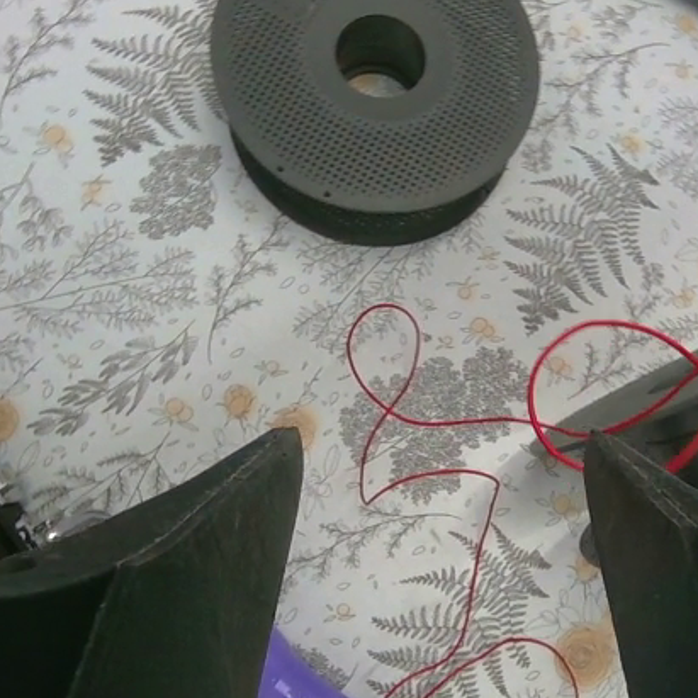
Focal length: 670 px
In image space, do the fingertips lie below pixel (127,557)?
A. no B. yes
A.
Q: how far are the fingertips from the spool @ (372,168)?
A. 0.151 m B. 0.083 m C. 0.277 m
C.
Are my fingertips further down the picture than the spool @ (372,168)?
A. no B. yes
B.
